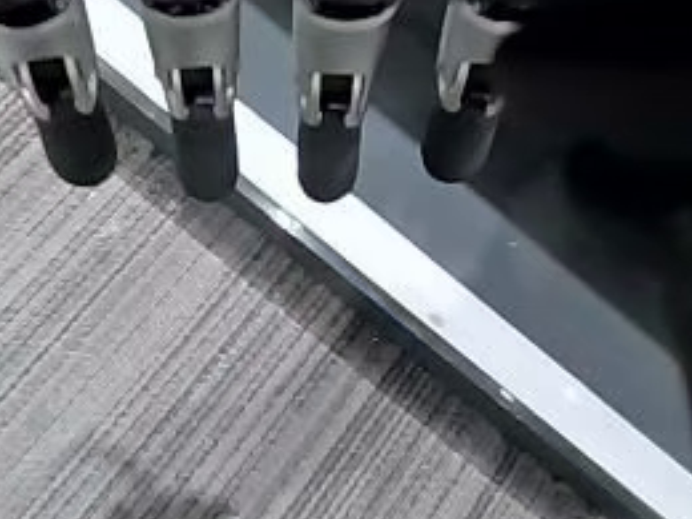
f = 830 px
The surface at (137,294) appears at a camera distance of 0.64m.
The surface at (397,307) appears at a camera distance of 0.55m.
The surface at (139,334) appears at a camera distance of 0.63m.
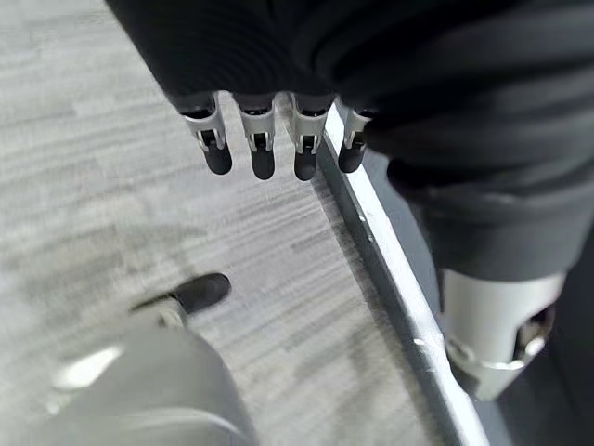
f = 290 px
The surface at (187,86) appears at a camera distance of 0.08m.
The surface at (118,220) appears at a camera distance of 0.55m.
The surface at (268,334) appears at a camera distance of 0.61m.
